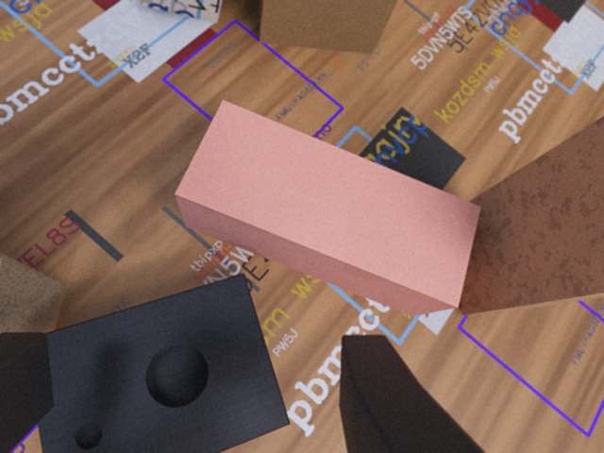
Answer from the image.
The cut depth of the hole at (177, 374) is 1.0 cm.
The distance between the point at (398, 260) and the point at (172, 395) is 8.1 cm.
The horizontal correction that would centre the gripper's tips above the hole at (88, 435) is 3.4 cm.
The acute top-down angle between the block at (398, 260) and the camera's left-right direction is 20 deg.
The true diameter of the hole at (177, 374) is 1.7 cm.
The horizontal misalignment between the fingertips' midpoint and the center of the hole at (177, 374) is 0.8 cm.
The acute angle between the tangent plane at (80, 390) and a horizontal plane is 0 deg.
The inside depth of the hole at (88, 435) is 0.3 cm.
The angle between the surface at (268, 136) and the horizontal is 0 deg.
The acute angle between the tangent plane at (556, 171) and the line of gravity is 0 deg.
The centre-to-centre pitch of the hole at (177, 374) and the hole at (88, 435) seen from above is 2.7 cm.
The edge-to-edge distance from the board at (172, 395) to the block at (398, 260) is 1.2 cm.
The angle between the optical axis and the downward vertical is 19 deg.
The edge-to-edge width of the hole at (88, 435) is 0.7 cm.
